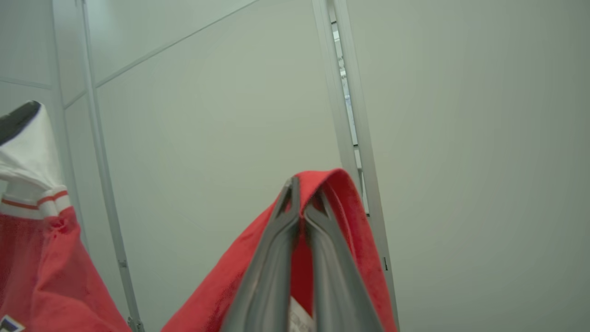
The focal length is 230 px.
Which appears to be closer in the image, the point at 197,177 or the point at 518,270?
the point at 518,270

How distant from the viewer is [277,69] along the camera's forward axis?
62.6cm

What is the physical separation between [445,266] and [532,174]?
0.261 metres

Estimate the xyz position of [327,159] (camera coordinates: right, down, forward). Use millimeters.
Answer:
(87, -13, 589)

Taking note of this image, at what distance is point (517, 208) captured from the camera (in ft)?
1.488

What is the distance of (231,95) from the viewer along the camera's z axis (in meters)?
0.689

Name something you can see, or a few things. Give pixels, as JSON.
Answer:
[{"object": "white sleeve", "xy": [27, 157]}, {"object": "garment", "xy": [360, 222]}]

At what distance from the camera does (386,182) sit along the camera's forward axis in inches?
21.74

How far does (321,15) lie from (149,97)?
2.181ft

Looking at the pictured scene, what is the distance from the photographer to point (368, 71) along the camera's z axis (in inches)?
21.79

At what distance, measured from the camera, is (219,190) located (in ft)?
2.386

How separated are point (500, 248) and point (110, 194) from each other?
1.302 meters

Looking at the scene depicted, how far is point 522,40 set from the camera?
1.426ft

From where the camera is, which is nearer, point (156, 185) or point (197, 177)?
point (197, 177)

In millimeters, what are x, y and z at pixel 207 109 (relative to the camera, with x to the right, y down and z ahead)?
(-279, -177, 727)

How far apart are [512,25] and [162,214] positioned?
44.06 inches

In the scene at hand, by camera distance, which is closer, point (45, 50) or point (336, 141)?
point (336, 141)

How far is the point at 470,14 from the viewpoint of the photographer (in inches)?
18.32
